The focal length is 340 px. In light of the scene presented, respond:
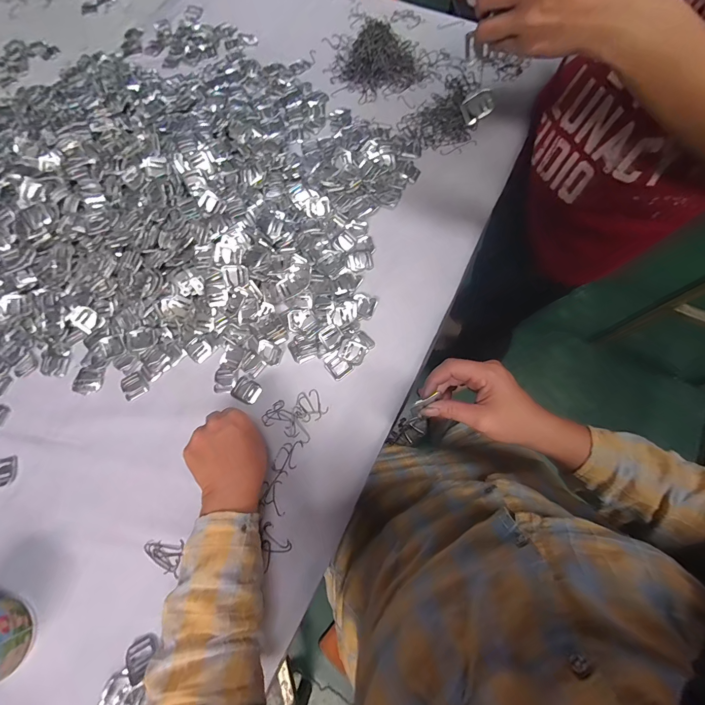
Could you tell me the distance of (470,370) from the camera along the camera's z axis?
314mm

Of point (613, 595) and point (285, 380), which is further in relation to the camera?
point (285, 380)

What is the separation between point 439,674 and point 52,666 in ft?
1.43

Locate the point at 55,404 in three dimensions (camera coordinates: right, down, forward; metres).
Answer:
(-0.396, 0.070, 0.456)

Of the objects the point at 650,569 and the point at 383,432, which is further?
the point at 383,432

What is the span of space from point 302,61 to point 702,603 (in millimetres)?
862

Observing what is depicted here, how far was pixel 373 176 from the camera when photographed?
0.53 m

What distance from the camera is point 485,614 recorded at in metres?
0.22

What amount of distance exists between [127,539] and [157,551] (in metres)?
0.04

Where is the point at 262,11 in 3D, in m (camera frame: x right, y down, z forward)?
(-0.177, -0.670, 0.672)

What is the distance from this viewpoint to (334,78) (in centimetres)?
61.2

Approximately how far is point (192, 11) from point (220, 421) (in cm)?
81.9

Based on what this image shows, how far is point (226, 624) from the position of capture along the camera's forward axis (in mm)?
275

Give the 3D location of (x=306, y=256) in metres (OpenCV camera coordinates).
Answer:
(-0.068, -0.140, 0.501)

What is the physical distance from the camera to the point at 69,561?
39.6cm

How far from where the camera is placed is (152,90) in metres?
0.59

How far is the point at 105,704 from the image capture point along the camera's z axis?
34.9 cm

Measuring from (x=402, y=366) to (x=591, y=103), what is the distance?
1.295 ft

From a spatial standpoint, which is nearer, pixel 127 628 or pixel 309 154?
pixel 127 628

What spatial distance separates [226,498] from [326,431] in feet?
0.49

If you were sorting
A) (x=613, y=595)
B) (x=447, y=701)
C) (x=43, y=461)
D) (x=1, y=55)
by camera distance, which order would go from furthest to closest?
(x=1, y=55) → (x=43, y=461) → (x=613, y=595) → (x=447, y=701)

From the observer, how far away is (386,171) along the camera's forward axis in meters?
0.54

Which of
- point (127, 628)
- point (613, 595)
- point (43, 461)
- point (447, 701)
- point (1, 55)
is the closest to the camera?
point (447, 701)
